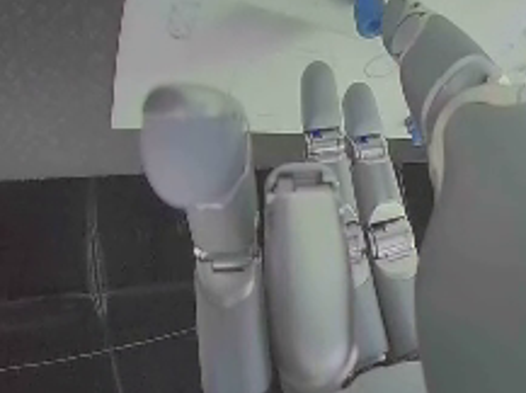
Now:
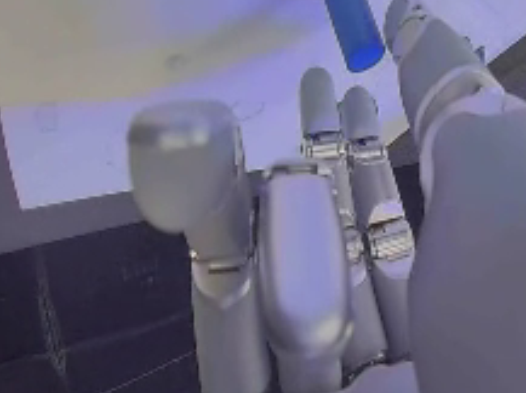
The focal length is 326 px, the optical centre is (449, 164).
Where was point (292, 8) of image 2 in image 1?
out of view
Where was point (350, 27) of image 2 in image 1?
out of view
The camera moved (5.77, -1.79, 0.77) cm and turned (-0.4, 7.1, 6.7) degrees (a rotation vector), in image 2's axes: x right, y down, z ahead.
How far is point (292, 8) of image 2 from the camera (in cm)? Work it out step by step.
Match in image 1: out of view, so can't triangulate
Depth ≈ 14.3 cm
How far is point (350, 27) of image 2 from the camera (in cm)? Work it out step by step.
Match in image 1: out of view, so can't triangulate
Depth ≈ 11.4 cm
